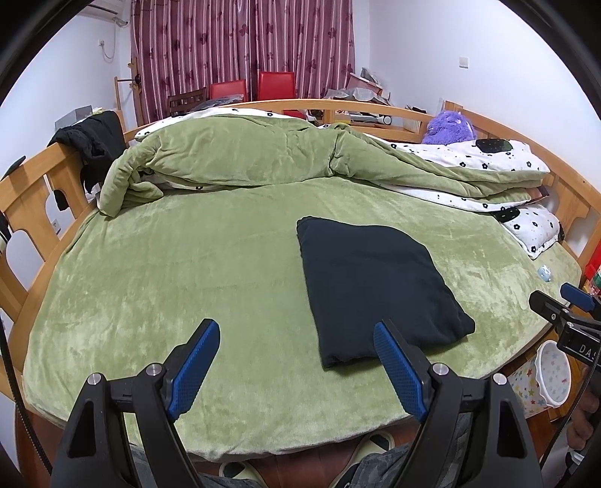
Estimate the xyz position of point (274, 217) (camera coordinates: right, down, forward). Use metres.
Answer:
(-0.060, -0.117, 0.614)

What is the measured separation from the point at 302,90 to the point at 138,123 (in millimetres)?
1853

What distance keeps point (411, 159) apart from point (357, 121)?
1428 millimetres

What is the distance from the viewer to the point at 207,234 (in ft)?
1.868

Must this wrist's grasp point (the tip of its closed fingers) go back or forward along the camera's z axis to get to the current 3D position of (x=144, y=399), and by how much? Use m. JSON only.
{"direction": "back", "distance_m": 0.072}

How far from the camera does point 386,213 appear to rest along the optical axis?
0.640m

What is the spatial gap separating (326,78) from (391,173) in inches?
80.70

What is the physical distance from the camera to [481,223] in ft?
2.081

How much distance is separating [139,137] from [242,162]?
0.487 m

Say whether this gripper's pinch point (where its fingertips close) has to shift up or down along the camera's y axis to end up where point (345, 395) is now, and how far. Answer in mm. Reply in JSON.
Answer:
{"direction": "down", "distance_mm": 161}

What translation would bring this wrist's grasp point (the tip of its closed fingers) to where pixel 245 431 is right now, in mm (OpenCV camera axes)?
(-72, 204, 123)

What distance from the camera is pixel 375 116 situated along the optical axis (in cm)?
185.7

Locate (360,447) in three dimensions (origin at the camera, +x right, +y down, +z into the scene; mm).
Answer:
(169, 496, 453)

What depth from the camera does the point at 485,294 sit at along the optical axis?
40.7 cm

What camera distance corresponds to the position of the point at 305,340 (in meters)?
0.359

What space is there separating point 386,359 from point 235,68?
2545 millimetres

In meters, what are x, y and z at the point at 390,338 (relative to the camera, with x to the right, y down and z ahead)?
(0.046, 0.038, 0.103)

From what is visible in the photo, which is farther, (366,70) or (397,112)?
(366,70)

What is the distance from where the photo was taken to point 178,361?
0.270 feet

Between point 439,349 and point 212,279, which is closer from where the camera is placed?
point 439,349

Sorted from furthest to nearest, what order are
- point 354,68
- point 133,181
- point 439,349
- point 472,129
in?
point 354,68, point 472,129, point 133,181, point 439,349

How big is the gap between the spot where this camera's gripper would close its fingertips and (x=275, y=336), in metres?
0.253

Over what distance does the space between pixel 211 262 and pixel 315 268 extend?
23.3cm

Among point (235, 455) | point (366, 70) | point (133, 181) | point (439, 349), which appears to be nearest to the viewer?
point (235, 455)

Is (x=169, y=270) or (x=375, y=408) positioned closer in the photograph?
(x=375, y=408)

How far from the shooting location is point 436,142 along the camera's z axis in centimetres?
103.5

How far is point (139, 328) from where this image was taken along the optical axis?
0.355 meters
